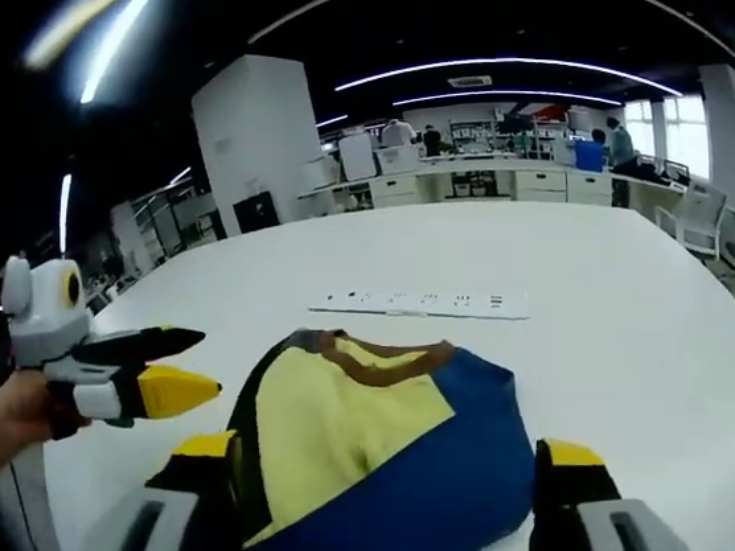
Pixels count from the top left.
Operator: Let me know the depth of the garment located at column 382, row 461.
Robot: around 128 millimeters
Operator: Please determine how far apart the strip located at column 419, row 303 and the table located at column 607, row 303 are.
Robot: around 251 millimeters
Operator: What is the distance between the camera and the table located at column 607, row 303?
Robot: around 252 millimeters
Operator: For this image, is the strip located at column 419, row 303 less than 800 millimeters away from the camera? (Y/N)
Robot: Y
Operator: The garment located at column 382, row 461 is how far from point column 580, row 149?
Robot: around 2474 millimeters
Operator: am i right that point column 447, row 292 is further from camera than point column 468, row 311
(Y/N)
Robot: Y
Operator: Estimate the camera's range to point column 492, row 290.
Robot: around 339 millimeters
